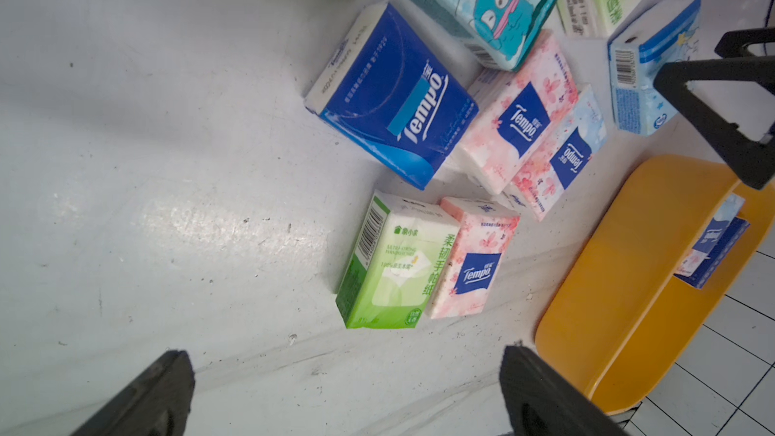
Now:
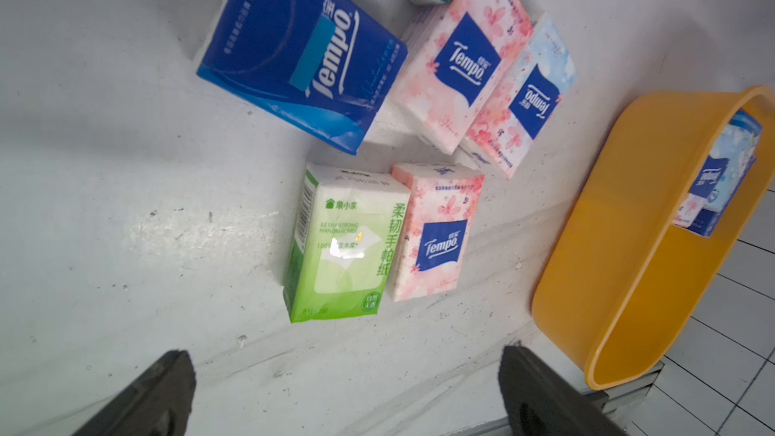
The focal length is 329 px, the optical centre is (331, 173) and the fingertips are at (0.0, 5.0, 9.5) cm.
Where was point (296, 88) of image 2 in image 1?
[391, 133]
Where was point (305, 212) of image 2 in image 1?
[372, 233]
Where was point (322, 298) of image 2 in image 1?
[376, 309]
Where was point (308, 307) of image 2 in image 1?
[363, 317]
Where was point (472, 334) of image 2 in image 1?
[481, 355]
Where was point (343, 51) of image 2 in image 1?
[432, 106]
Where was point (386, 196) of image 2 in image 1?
[442, 227]
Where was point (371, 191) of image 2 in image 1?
[430, 222]
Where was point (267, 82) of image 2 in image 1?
[371, 127]
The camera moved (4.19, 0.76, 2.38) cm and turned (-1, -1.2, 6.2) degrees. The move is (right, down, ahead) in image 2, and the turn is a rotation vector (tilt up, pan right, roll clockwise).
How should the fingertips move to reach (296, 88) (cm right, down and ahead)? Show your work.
Match in image 1: (391, 133)
Lens distortion: small
Without the rotation = (391, 133) rotated by (1, 1.2, -6.2) degrees = (393, 120)
Parallax in x = 393 − 296 = 97 px
Pixels from centre = 393 − 331 = 62 px
Depth = (focal length × move right − pixels from centre × move ahead) / parallax = (329 × 4.19 − 62 × 2.38) / 97 = (1378.51 − 147.56) / 97 = 1230.95 / 97 = 12.7 cm
Right of the camera ≈ -1.4 cm
Down from the camera ≈ -3.1 cm
Offset = (right, down, depth) − fingertips = (-1.4, -3.1, 12.7) − (0.0, 5.0, 9.5) = (-1.4, -8.1, 3.2) cm
Between the fingers? no
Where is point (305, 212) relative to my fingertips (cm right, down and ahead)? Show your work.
Match in image 1: (372, 233)
Lens distortion: small
Without the rotation = (372, 233) rotated by (1, 1.2, -6.2) degrees = (385, 222)
Parallax in x = 385 − 305 = 80 px
Pixels from centre = 385 − 331 = 54 px
Depth = (focal length × move right − pixels from centre × move ahead) / parallax = (329 × 4.19 − 54 × 2.38) / 80 = (1378.51 − 128.52) / 80 = 1249.99 / 80 = 15.6 cm
Right of the camera ≈ -1.2 cm
Down from the camera ≈ 1.7 cm
Offset = (right, down, depth) − fingertips = (-1.2, 1.7, 15.6) − (0.0, 5.0, 9.5) = (-1.2, -3.3, 6.1) cm
Between the fingers? no
